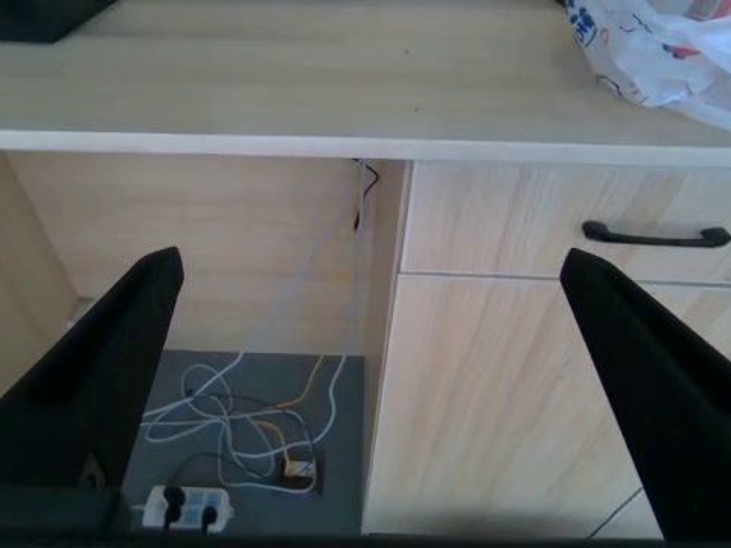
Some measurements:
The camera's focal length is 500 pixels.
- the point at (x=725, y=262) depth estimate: 49.1 cm.
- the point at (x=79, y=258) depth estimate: 106.7 cm.
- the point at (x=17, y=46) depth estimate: 50.1 cm.
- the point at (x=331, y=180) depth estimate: 94.7 cm.
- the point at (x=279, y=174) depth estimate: 93.7 cm.
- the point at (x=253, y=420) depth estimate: 120.6 cm.
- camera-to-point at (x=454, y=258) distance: 47.5 cm.
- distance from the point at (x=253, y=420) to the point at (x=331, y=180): 62.9 cm.
